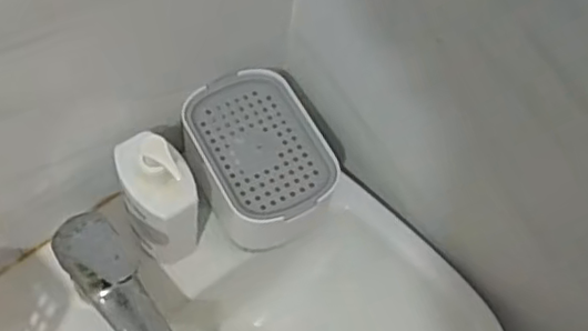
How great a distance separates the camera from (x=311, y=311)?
659 millimetres

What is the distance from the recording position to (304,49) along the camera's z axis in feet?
2.007

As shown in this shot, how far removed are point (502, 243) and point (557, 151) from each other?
0.116 m

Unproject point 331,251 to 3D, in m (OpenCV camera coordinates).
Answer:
(0.034, 0.079, 0.647)

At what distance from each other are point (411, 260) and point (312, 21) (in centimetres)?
22.6

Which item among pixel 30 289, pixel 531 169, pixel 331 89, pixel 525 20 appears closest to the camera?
pixel 525 20

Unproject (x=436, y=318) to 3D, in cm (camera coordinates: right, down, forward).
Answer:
(12.2, 13.1, 60.4)

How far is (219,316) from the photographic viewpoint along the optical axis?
0.689 meters

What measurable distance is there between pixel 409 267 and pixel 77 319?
287mm

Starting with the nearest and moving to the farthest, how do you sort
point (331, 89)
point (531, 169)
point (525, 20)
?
1. point (525, 20)
2. point (531, 169)
3. point (331, 89)

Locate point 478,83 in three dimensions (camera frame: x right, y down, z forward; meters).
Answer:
(0.128, -0.057, 0.486)

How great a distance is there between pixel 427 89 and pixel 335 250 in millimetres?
188

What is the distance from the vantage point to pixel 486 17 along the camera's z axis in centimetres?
44.2

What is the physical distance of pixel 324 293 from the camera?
0.653 metres

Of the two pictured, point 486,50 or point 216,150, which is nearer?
point 486,50

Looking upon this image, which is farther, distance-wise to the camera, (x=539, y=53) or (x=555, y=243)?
(x=555, y=243)

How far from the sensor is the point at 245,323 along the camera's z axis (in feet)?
2.242

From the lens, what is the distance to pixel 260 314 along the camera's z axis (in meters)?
0.680

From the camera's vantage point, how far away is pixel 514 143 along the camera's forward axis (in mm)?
493

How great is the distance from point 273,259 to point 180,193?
7.19 inches

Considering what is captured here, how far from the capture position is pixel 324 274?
651mm

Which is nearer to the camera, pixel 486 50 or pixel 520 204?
pixel 486 50
